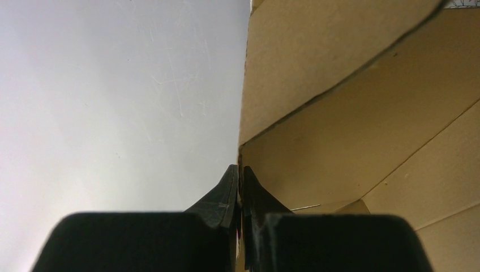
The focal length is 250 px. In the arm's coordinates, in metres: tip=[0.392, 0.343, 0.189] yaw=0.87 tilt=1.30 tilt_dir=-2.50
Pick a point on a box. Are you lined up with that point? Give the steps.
Box: pixel (359, 137)
Where the gripper would land if lowered straight down: (466, 121)
Offset right in the image ≈ -0.023 m
Offset up in the image ≈ -0.017 m
Image right, in the arm's axes = (cos(yaw), sin(yaw)) = (cos(0.87), sin(0.87)) = (0.645, 0.764)
Image up, in the arm's axes = (-sin(yaw), cos(yaw)) = (-0.764, 0.645)
Move = offset right · image right + offset up · image up = -0.023 · (0.645, 0.764) + (-0.017) · (-0.764, 0.645) = (-0.002, -0.029) m
Goal = tip + move = (0.392, 0.343) + (-0.002, -0.029) = (0.390, 0.314) m
Distance to move = √((-0.002)² + (-0.029)²) = 0.029 m
Lined up (within 0.02 m)? 0.029 ≥ 0.02, so no
